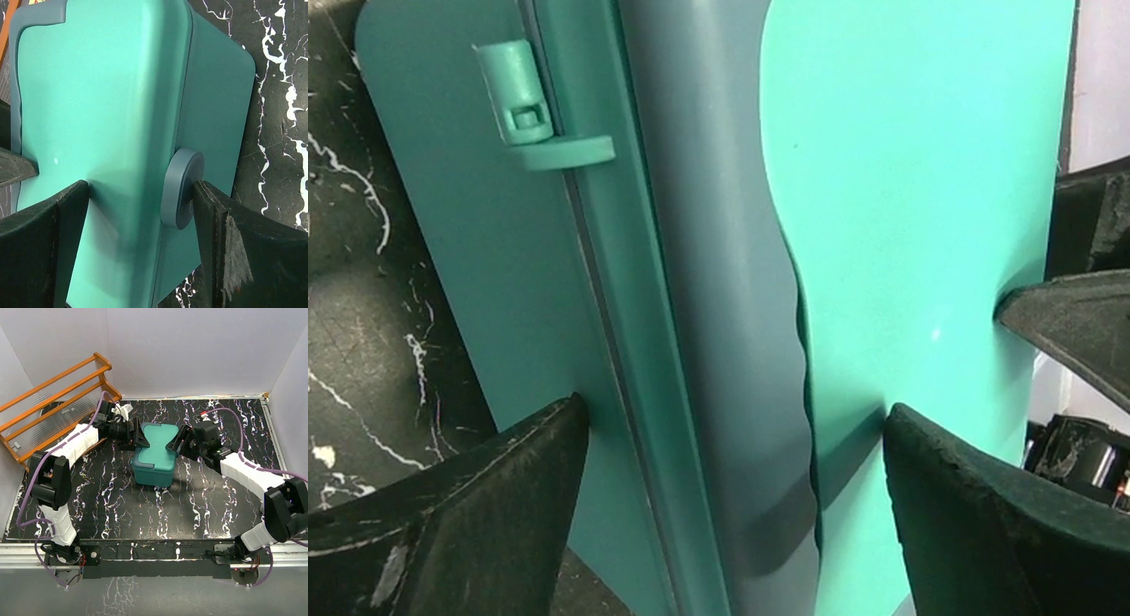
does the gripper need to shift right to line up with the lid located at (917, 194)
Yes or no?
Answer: yes
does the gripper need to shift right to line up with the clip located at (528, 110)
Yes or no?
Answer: no
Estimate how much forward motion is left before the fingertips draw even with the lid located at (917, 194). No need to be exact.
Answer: 1 inch
